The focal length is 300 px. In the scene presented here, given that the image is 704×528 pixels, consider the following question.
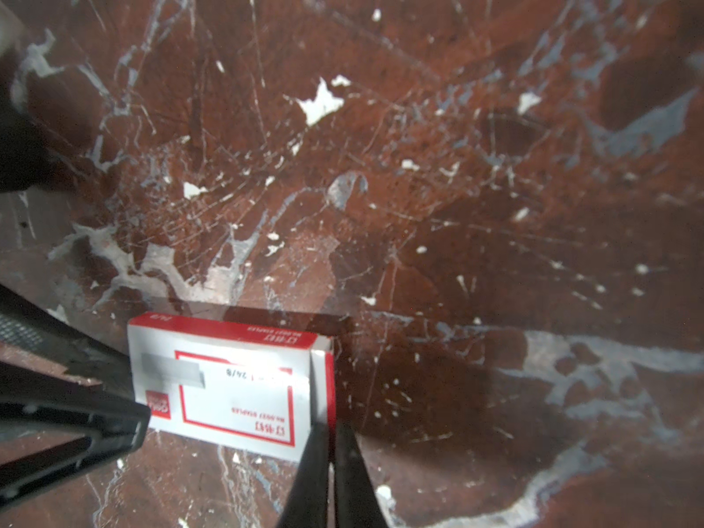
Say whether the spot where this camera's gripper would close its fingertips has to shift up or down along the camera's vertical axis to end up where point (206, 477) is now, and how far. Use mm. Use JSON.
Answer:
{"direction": "down", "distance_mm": 32}

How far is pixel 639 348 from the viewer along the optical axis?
8.2 cm

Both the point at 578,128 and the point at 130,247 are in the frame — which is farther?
the point at 130,247

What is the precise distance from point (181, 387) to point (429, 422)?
0.083 metres

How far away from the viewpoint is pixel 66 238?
4.32 inches

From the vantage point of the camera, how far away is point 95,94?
9.5 centimetres

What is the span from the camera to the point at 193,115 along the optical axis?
0.091 m

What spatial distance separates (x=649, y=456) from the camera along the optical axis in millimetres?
87

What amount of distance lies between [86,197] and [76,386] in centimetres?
6.5

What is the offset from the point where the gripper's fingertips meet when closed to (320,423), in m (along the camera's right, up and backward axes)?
(-0.001, 0.006, 0.004)

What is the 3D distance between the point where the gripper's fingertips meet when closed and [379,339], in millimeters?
34

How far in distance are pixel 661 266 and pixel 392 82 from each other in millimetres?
78

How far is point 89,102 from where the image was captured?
0.096 metres

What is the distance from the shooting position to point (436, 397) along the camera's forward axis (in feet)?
0.310

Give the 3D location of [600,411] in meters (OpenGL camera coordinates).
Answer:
(0.067, -0.038, -0.087)

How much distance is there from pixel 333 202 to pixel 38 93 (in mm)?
116

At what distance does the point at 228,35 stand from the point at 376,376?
106mm

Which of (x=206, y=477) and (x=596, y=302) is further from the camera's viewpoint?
(x=206, y=477)

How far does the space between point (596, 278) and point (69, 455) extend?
15.4 centimetres

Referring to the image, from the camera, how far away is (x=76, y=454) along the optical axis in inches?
3.23

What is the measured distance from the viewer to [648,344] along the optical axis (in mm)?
81

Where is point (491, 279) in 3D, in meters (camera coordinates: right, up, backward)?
(0.038, -0.004, -0.085)

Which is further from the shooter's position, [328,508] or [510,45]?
[328,508]

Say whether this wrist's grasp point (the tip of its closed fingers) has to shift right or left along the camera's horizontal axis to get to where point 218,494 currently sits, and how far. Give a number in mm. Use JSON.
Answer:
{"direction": "left", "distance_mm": 47}

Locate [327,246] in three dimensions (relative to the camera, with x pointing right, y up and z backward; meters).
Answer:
(-0.008, 0.005, -0.091)
